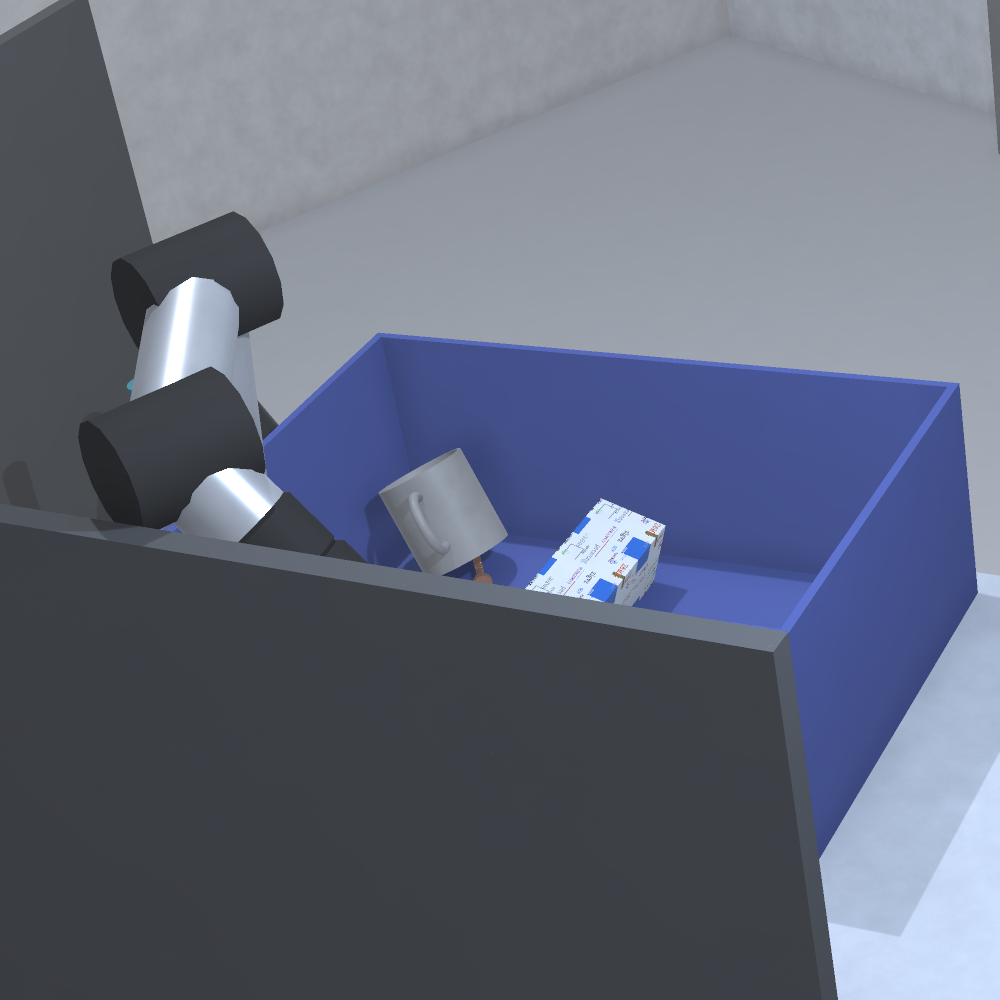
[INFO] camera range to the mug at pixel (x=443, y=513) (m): 2.38
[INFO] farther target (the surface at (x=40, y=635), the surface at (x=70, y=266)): surface at (x=70, y=266)
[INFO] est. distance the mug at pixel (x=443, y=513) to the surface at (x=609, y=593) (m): 0.22
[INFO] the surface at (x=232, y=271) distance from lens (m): 1.72
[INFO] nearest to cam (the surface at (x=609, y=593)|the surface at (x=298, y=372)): surface at (x=609, y=593)
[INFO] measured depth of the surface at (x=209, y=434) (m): 1.59
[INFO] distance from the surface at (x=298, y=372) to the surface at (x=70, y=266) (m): 2.19
